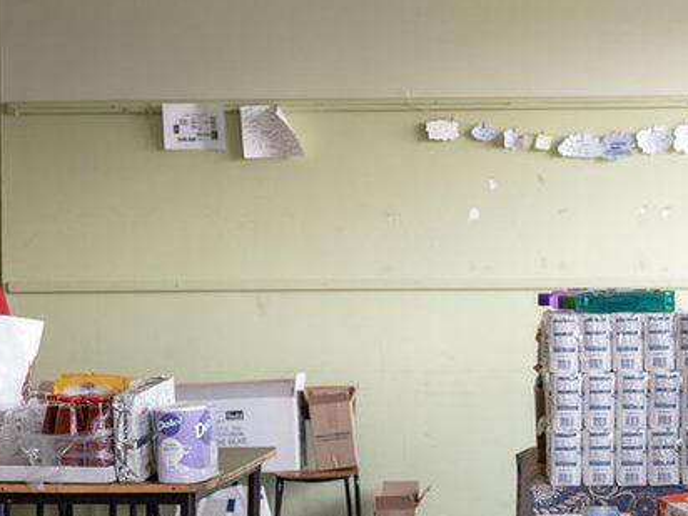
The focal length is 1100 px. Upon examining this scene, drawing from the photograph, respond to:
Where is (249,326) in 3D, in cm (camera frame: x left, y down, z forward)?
(42, 32, 533)

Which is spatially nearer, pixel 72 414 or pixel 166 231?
pixel 72 414

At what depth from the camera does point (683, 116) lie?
491 centimetres

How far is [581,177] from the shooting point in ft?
16.4

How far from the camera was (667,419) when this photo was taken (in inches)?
89.1

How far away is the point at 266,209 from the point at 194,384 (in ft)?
2.98

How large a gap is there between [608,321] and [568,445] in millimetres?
277

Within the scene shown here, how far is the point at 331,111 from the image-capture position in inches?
207

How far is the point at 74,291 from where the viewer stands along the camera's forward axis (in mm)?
5473

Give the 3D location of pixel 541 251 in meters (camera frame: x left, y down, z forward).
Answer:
(-0.91, -0.03, 5.03)

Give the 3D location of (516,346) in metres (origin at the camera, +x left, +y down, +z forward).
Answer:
(-0.80, 0.41, 5.05)

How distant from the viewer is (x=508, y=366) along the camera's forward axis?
16.6 feet

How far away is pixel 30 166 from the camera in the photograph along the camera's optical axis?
552 centimetres

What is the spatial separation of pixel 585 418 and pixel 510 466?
113 inches

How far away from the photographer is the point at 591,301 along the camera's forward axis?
7.98 ft

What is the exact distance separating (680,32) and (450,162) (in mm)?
1222

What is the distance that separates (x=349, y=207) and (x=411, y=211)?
11.3 inches

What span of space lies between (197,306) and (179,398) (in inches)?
31.9

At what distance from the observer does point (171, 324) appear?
539cm
